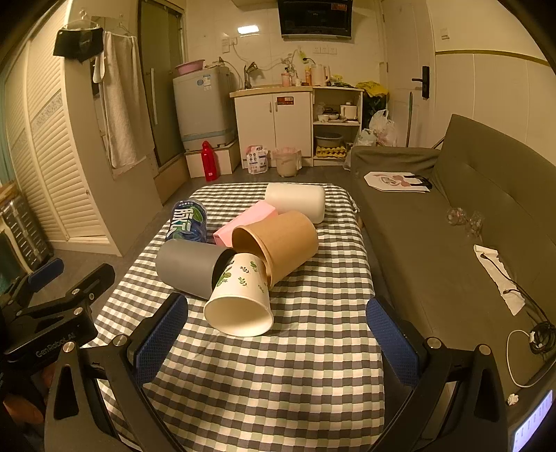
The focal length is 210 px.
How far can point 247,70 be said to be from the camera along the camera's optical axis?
172.5 centimetres

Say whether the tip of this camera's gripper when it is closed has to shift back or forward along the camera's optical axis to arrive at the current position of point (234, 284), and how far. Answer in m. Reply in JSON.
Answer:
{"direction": "forward", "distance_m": 0.076}

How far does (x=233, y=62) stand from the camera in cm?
173.4

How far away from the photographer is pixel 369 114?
173.6 cm

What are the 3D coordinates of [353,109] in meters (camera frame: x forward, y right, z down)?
(1.770, 0.742, -1.222)

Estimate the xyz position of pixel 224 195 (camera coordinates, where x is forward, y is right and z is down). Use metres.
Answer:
(0.513, -0.134, -0.093)

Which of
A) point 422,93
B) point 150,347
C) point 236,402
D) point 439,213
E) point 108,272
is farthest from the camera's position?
point 422,93

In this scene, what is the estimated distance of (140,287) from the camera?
28.4 cm

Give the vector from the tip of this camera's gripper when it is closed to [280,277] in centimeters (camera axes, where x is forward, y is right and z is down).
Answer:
(12.1, 0.2, 1.5)

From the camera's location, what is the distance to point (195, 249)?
0.248 meters

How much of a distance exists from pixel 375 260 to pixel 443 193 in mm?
525

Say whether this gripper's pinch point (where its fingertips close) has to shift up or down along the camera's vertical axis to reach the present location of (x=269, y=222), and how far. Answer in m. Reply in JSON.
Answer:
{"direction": "up", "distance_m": 0.050}

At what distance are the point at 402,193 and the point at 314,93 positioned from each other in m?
1.505

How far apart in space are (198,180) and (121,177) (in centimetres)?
92.7

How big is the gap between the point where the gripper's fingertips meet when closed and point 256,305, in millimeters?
85

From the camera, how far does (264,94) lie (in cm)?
164.1

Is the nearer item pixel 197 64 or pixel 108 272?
pixel 108 272

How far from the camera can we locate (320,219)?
37.4cm

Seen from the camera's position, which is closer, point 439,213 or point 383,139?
point 439,213

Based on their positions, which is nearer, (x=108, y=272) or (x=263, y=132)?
(x=108, y=272)

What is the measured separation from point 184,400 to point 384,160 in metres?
1.256

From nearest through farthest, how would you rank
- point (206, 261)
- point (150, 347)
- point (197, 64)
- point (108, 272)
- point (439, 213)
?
point (150, 347) < point (108, 272) < point (206, 261) < point (439, 213) < point (197, 64)

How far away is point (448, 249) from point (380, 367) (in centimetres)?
63.5

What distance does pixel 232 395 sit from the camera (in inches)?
6.50

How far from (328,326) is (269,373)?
0.282 ft

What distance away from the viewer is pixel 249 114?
176.7 cm

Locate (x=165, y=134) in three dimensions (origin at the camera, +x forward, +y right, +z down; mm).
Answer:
(1596, -1020, -893)
